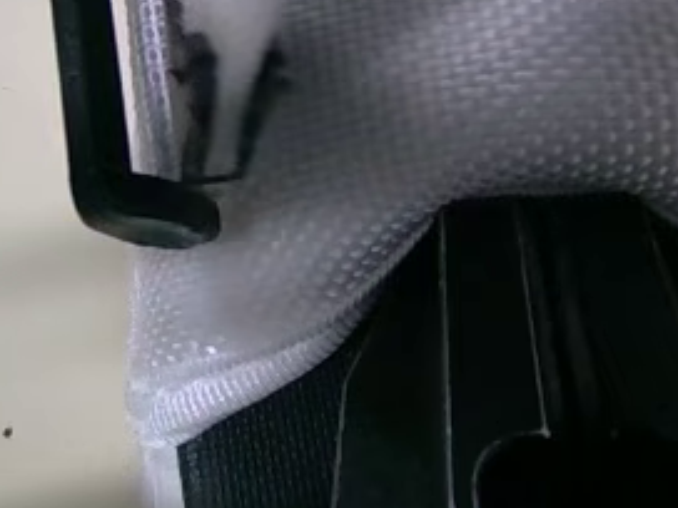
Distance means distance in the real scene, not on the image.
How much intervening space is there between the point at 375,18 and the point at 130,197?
0.073ft

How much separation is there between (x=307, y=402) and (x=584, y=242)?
0.029 metres

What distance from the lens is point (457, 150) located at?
74 mm

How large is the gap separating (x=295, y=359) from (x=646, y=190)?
33 mm

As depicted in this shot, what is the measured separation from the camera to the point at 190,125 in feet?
0.256

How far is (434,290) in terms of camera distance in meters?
0.073

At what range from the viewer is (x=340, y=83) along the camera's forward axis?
0.075 metres

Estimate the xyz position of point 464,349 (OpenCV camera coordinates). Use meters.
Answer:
(0.009, 0.006, 0.067)

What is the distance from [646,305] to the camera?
0.221 ft

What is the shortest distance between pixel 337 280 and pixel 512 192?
0.051 ft

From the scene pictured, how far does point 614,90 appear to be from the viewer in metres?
0.071

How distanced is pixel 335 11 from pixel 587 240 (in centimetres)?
2.6

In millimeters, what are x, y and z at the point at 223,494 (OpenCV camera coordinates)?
(-10, 21, 92)

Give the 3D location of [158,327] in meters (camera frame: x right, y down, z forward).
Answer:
(-0.015, 0.006, 0.085)

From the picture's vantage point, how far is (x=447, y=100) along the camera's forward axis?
0.238ft

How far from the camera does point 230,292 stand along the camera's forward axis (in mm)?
83

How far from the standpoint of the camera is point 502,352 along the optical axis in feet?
0.219

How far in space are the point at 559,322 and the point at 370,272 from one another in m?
0.017
